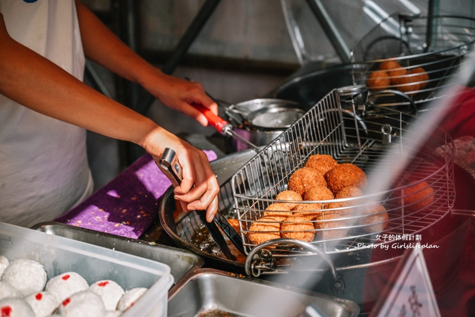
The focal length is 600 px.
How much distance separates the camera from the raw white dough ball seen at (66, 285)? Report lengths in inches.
Roughly 30.1 in from the viewpoint.
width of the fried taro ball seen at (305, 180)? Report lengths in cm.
It's about 5.9 cm across.
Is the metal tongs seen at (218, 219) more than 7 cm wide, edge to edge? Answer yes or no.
no
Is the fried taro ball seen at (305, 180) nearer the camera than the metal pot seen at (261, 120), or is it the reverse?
The fried taro ball is closer.
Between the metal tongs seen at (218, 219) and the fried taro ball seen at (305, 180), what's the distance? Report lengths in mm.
That's roughly 161 mm.
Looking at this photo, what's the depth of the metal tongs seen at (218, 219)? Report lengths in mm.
905 mm, roughly.
